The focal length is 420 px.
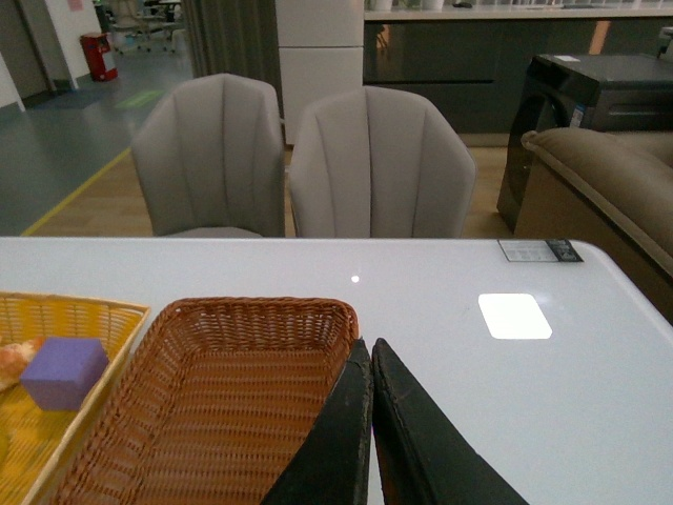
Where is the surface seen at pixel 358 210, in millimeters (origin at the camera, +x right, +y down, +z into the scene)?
(55, -121, 1089)

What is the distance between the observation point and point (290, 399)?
0.47 m

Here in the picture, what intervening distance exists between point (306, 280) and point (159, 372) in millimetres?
286

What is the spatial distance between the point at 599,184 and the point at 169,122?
1226 mm

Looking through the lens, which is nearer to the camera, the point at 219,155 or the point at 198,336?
the point at 198,336

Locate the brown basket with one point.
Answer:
[115, 443]

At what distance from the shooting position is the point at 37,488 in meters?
0.35

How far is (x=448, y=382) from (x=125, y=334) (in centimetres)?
40.9

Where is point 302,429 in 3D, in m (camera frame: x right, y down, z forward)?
(-0.036, 0.181, 0.439)

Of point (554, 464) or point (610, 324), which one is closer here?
point (554, 464)

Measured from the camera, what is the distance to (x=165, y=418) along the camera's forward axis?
0.45 metres

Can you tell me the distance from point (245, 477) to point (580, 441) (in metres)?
0.36

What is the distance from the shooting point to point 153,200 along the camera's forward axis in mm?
1247

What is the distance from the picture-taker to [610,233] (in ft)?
3.74

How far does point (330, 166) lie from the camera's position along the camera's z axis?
3.416 ft

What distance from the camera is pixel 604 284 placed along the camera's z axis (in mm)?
703

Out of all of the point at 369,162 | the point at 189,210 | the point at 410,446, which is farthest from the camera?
the point at 189,210

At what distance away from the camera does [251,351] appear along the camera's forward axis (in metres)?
0.53
